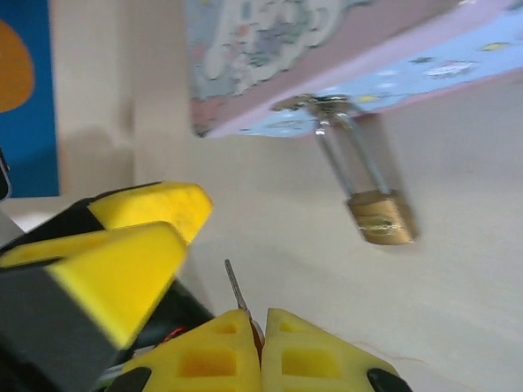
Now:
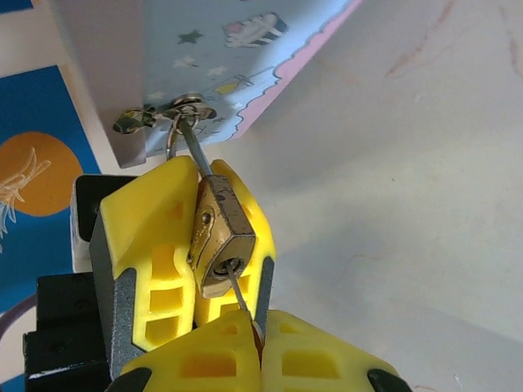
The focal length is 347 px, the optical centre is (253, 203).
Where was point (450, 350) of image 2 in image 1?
[458, 324]
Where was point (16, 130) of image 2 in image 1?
out of view
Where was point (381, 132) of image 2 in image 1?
[477, 131]
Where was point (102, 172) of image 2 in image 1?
[55, 92]
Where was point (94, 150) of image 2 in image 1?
[55, 65]
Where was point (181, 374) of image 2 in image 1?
on the gripper
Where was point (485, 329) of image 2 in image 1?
[508, 306]
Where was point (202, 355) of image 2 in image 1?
on the gripper
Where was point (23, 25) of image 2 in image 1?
out of view
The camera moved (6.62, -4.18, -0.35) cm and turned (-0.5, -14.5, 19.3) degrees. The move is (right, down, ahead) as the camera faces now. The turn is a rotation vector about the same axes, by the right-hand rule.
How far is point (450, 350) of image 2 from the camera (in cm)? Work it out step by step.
Match in image 1: (458, 324)
Lens distortion: small
Without the rotation = (458, 324) rotated by (0.5, 14.5, -19.3) degrees = (637, 240)
Disparity in x = 637 - 450 = 187 px
Pixels from centre = 637 - 253 = 384 px
Depth = (focal length · move right - pixels from centre · move ahead) / disparity = (347 · 6.62 - 384 · (-0.35)) / 187 = (2297.14 - (-134.4)) / 187 = 2431.54 / 187 = 13.0 cm
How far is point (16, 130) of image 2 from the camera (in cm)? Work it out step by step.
Match in image 1: out of view, so can't triangulate
Estimated depth ≈ 64.7 cm
